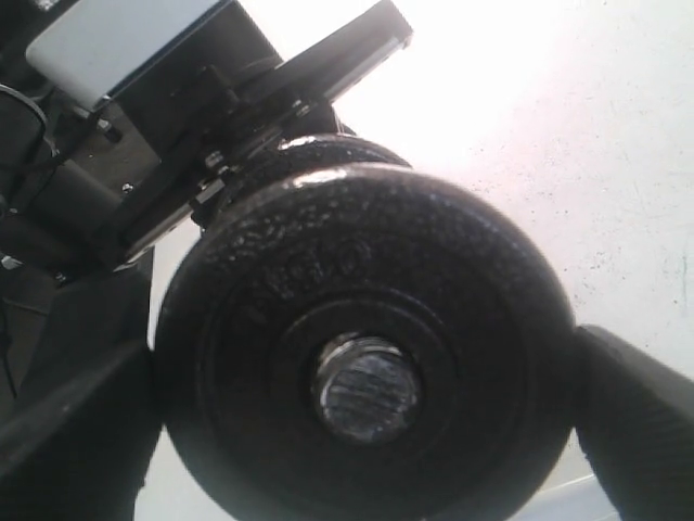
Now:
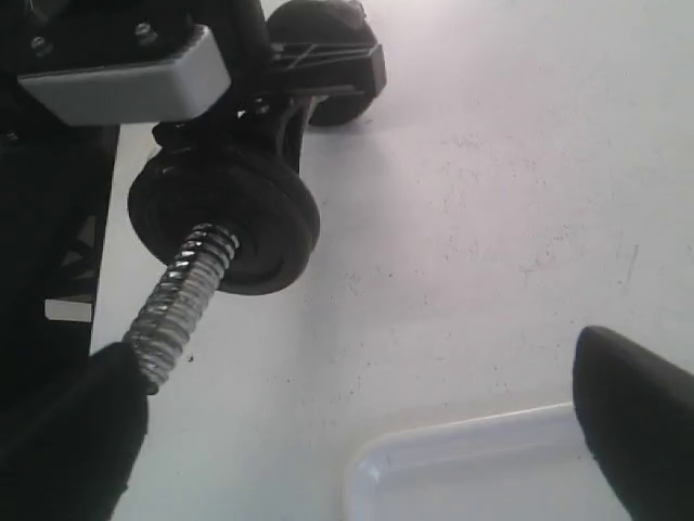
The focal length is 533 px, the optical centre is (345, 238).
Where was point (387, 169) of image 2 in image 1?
hidden
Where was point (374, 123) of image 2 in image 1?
hidden
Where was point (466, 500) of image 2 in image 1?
out of view
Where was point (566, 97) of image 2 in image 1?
[577, 131]
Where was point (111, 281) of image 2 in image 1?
hidden
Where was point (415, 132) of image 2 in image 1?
hidden
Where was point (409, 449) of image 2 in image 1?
out of view
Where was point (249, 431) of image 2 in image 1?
out of view
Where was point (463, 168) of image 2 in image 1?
hidden
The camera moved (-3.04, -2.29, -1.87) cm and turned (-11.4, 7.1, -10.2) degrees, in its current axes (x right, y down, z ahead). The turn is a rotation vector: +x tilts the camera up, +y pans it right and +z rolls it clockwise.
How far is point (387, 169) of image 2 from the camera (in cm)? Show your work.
Same point in image 1: hidden, so can't triangulate
Depth by eye ≈ 42.5 cm
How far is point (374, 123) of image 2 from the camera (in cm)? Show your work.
Same point in image 1: hidden, so can't triangulate
Depth by eye ≈ 44.9 cm
